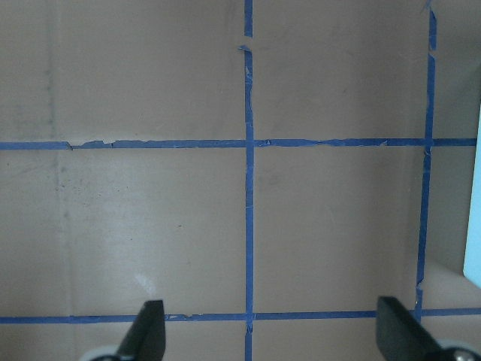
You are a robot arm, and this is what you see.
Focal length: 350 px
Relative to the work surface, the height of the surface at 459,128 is 0.0 cm.
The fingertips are 30.8 cm off the work surface.
